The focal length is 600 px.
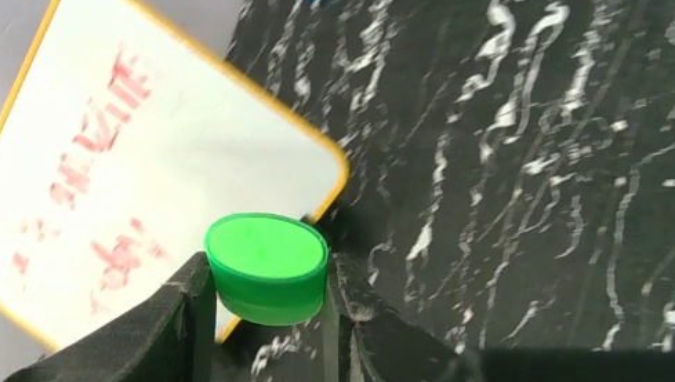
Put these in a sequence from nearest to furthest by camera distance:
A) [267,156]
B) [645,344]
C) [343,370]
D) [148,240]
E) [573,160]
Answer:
[343,370], [645,344], [573,160], [267,156], [148,240]

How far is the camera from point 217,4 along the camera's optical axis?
30.91 inches

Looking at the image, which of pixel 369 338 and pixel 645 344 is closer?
pixel 369 338

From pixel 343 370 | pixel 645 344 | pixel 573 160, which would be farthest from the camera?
pixel 573 160

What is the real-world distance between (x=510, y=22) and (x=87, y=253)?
1.349 feet

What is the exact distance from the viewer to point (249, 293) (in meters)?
0.123

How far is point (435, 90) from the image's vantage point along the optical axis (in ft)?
1.602

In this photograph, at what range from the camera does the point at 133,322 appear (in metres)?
0.095

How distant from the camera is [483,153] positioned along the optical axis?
17.23 inches

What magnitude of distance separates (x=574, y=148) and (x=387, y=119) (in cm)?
17.0

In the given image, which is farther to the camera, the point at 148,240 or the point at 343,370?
the point at 148,240

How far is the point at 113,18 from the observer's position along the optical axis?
1.518ft

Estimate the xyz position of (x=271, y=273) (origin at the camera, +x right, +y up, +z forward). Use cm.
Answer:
(-1.4, -1.7, 12.1)

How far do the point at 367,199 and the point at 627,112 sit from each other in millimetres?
207

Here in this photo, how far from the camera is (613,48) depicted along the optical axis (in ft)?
1.287

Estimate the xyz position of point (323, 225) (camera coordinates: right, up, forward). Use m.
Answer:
(-0.013, -0.031, 0.532)

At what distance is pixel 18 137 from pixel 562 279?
45.2 centimetres

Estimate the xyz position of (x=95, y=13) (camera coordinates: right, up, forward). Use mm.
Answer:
(-192, 141, 463)

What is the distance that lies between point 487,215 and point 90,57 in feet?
1.098

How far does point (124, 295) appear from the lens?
0.545m

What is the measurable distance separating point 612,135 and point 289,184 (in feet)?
0.771

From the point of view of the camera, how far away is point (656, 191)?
0.349 meters
